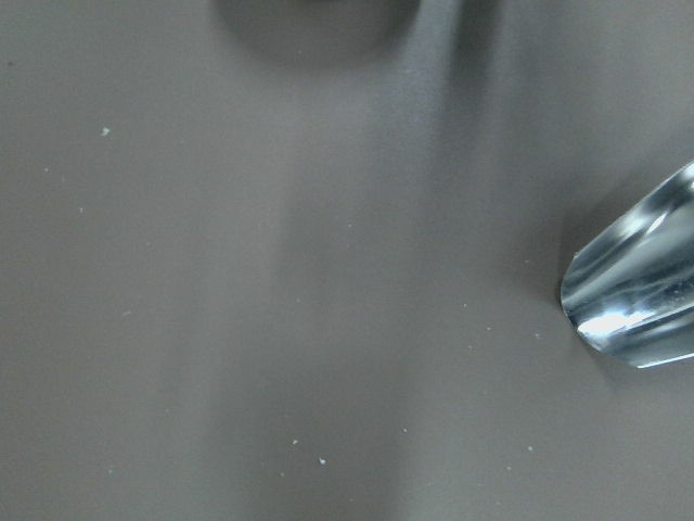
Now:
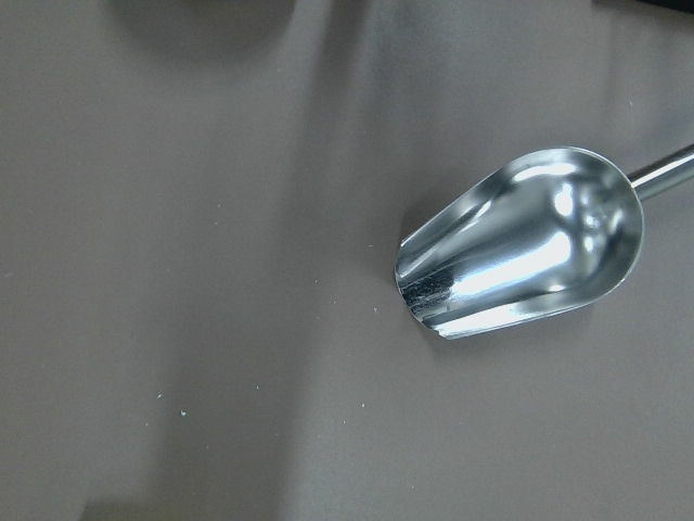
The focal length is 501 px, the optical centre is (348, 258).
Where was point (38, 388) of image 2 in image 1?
[162, 436]
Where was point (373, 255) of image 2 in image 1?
[530, 272]
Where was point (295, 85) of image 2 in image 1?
[427, 85]
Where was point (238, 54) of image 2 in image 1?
[360, 57]
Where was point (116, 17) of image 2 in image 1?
[226, 27]
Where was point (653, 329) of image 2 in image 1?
out of view
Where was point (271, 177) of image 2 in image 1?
[406, 190]
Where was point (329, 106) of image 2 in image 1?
[467, 106]
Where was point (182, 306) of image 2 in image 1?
[315, 340]
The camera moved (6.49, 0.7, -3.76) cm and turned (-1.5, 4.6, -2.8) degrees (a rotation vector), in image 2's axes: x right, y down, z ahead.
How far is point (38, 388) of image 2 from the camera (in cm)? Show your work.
Same point in image 1: (162, 436)
Lens distortion: small
Corrected for the turn = (162, 436) rotated by (1.5, -4.6, 2.8) degrees = (108, 417)
Shift in x = 108 - 38 = 70 px
Pixels from centre = 108 - 348 = -240 px
Depth = (focal length * move right - pixels from centre * move ahead) / shift = (501 * 6.49 - (-240) * (-3.76)) / 70 = (3251.49 - 902.4) / 70 = 2349.09 / 70 = 33.6 cm
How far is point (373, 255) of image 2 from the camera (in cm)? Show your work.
Same point in image 1: (530, 272)
Lens distortion: small
Corrected for the turn = (530, 272) rotated by (1.5, -4.6, 2.8) degrees = (485, 266)
Shift in x = 485 - 373 = 112 px
Pixels from centre = 485 - 348 = 137 px
Depth = (focal length * move right - pixels from centre * move ahead) / shift = (501 * 6.49 - 137 * (-3.76)) / 112 = (3251.49 - (-515.12)) / 112 = 3766.61 / 112 = 33.6 cm
